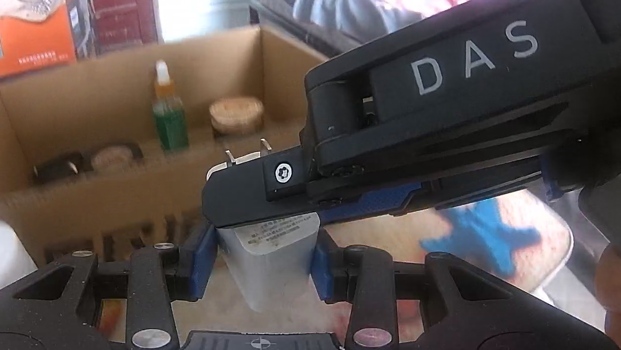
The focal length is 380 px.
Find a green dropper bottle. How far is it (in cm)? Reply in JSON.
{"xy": [169, 118], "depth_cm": 37.8}
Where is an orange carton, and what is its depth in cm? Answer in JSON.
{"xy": [27, 48], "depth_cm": 113.2}
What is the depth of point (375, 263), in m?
0.094
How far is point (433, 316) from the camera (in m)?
0.076
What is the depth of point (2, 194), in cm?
26.6
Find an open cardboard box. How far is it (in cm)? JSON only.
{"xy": [12, 133], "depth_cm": 33.6}
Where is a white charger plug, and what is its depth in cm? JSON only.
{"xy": [269, 260], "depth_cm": 11.3}
